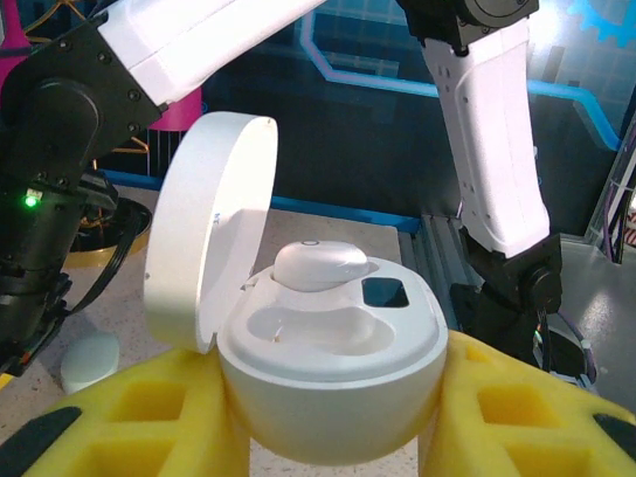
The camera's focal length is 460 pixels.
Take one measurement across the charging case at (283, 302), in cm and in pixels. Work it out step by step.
Real span ≈ 5.5 cm
Opposite edges: (166, 176), (410, 438)
Apparent span = sqrt((410 - 166)^2 + (438 - 176)^2) = 358 px
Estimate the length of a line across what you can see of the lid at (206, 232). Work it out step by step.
Real span ≈ 3.9 cm
Opposite edges: (178, 345), (236, 113)
Apparent span = sqrt((236 - 178)^2 + (345 - 113)^2) = 239 px
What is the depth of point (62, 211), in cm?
25.3
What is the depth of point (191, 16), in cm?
23.4
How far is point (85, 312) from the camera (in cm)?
45.2
